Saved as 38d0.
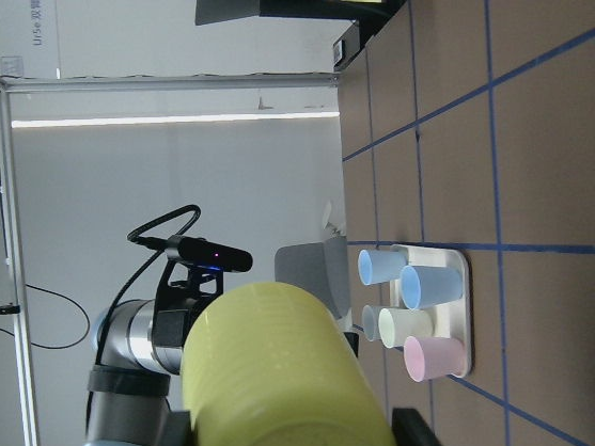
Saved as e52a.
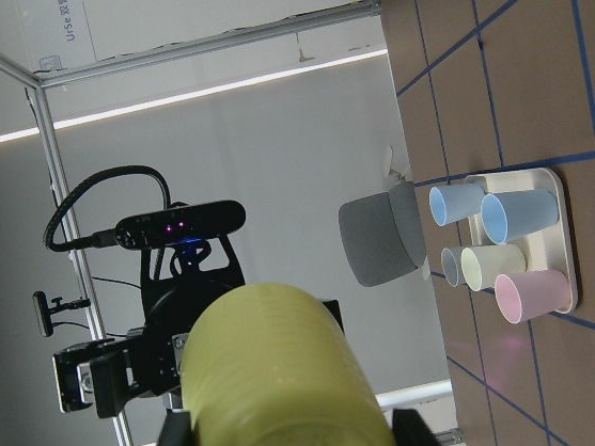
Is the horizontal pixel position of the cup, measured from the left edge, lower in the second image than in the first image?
no

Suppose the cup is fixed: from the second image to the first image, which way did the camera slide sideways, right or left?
right

